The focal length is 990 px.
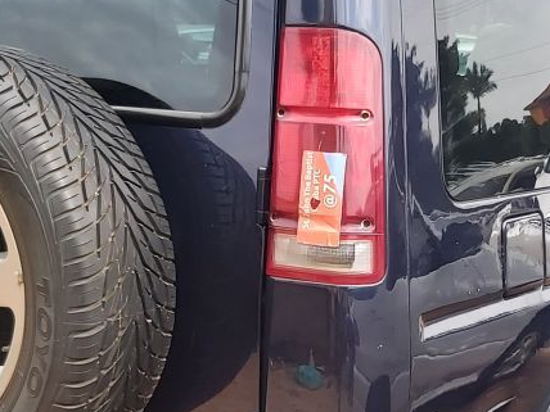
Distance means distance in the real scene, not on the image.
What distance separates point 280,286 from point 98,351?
0.34 meters

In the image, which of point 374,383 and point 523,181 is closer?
point 374,383

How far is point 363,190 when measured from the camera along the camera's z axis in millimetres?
1741

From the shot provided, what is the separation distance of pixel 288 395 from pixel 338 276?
242 millimetres

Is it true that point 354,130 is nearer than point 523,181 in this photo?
Yes

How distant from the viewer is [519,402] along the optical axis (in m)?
2.09

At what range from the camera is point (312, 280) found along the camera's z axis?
175 centimetres

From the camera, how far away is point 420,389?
1.81 meters

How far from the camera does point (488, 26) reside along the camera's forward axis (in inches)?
80.6

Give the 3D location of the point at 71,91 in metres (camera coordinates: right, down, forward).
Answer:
(-0.37, -0.21, 1.82)

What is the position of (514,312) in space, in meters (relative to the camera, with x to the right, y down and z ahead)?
(0.49, 0.22, 2.02)

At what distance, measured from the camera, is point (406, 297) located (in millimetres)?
1766

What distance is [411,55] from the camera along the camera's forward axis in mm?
1832

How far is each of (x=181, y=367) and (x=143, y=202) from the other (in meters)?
0.34

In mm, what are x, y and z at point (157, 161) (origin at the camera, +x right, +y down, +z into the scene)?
(-225, -85, 1912)

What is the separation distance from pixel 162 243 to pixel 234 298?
17 centimetres

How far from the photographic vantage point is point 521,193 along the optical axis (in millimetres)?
2072

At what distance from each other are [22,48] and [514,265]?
3.68ft

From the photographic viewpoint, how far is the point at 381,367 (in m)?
1.74

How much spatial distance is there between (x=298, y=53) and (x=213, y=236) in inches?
14.5
